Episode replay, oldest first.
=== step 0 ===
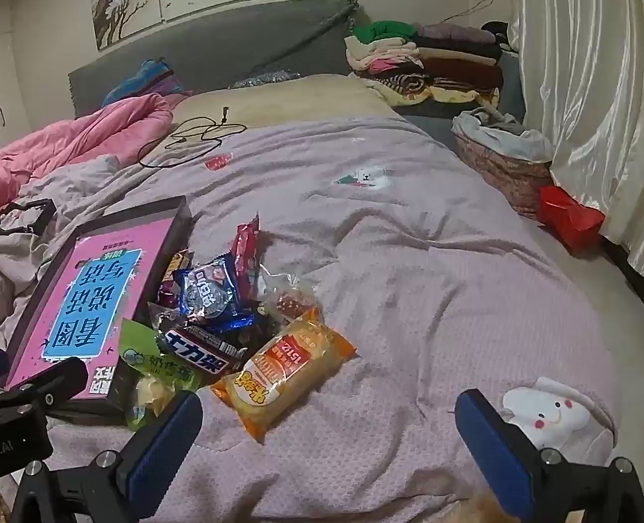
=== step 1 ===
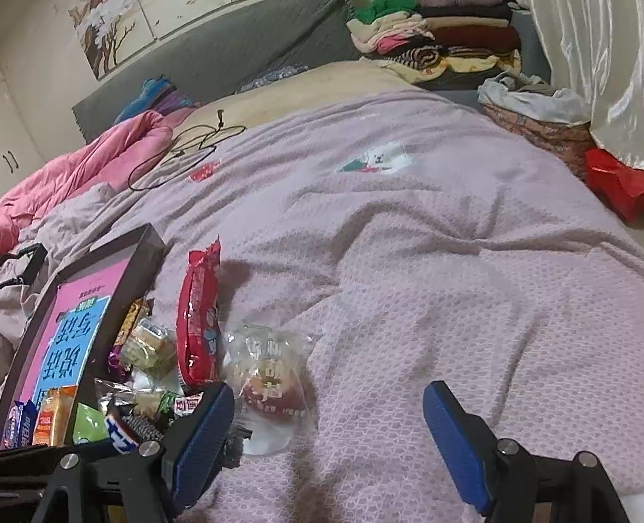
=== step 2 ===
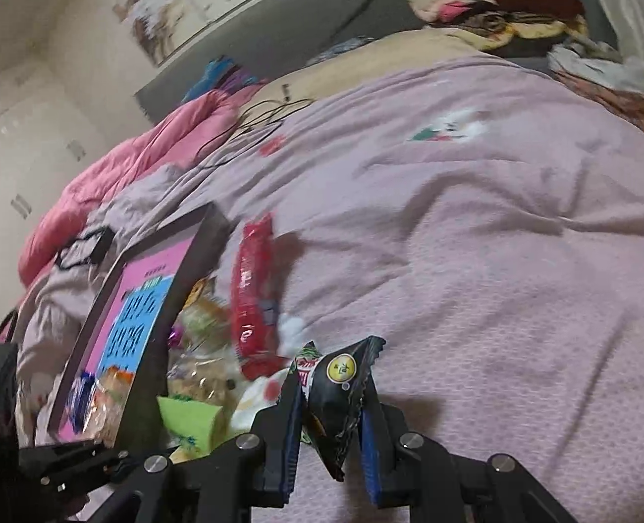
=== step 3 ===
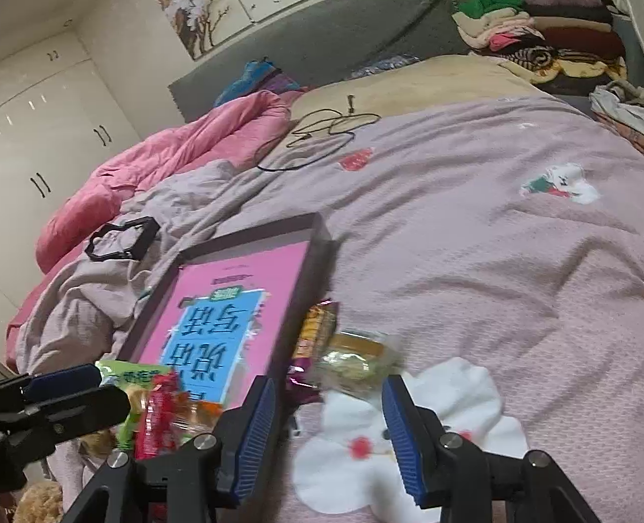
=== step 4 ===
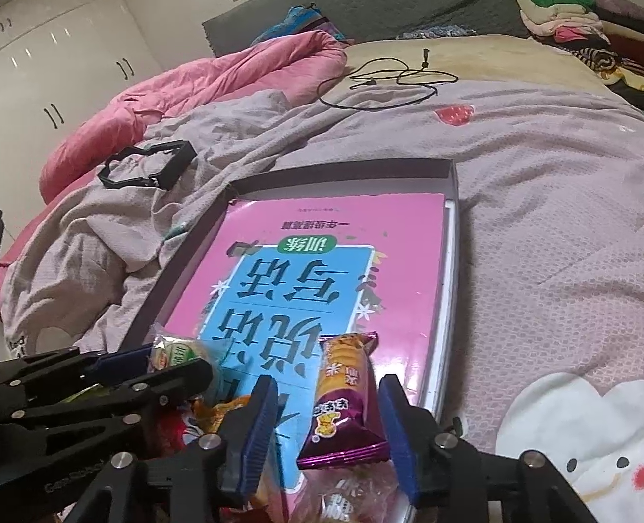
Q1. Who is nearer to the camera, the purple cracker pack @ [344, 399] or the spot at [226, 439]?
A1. The spot at [226, 439].

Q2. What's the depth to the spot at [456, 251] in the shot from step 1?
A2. 0.208 m.

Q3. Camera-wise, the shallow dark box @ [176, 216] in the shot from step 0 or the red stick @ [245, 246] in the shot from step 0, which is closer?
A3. The red stick.

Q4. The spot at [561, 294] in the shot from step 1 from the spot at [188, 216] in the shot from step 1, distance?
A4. 0.383 m.

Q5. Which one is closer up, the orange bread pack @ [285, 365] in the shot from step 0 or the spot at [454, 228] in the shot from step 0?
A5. The orange bread pack @ [285, 365] in the shot from step 0.

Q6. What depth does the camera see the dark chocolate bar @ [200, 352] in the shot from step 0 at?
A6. 0.214 m.

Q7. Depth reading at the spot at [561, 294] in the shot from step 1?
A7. 0.149 m.

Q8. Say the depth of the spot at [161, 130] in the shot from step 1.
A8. 0.881 m.

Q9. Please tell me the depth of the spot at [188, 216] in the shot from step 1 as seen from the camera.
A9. 0.351 m.

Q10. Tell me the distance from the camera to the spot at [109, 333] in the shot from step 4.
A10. 0.267 m.

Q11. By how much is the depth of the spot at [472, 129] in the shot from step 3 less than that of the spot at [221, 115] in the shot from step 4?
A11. 0.083 m.

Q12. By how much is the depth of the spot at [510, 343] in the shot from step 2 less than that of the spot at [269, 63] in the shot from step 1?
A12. 1.516 m.

